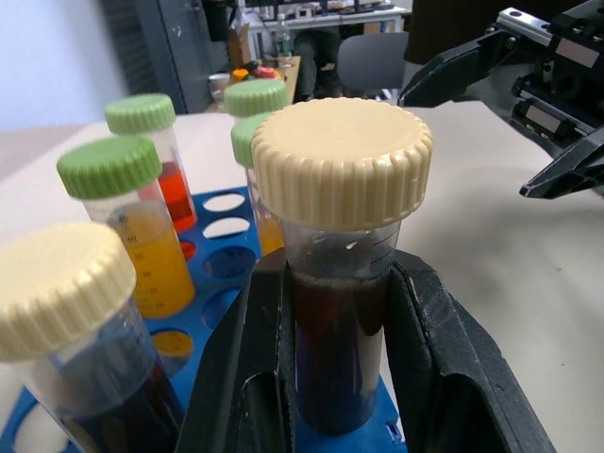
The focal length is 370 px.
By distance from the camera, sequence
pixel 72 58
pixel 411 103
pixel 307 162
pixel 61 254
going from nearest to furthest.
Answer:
pixel 307 162 → pixel 61 254 → pixel 411 103 → pixel 72 58

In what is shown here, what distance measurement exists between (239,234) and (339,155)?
0.166 m

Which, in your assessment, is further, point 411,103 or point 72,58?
point 72,58

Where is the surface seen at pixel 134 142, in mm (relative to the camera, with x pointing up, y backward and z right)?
(34, -149, -68)

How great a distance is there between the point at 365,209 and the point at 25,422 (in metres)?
0.145

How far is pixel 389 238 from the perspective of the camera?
7.3 cm

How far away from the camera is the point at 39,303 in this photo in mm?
74

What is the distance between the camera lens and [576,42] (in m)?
0.174

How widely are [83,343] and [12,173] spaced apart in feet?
1.670

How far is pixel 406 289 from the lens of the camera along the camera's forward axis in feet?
0.247

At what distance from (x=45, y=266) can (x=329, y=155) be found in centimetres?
6.8

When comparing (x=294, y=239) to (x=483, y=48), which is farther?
(x=483, y=48)

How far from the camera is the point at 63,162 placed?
13.5 centimetres

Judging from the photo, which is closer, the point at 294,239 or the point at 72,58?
the point at 294,239

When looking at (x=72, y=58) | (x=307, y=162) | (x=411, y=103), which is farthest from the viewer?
(x=72, y=58)

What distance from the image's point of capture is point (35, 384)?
0.273 feet

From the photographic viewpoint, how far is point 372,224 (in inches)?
2.53

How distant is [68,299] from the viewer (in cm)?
7.8

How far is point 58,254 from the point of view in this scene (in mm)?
86

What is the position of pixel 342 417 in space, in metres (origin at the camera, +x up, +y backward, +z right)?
(-0.051, -0.098, 0.010)

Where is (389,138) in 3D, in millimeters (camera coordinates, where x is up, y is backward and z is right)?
(16, -67, 16)

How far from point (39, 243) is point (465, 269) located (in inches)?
9.09
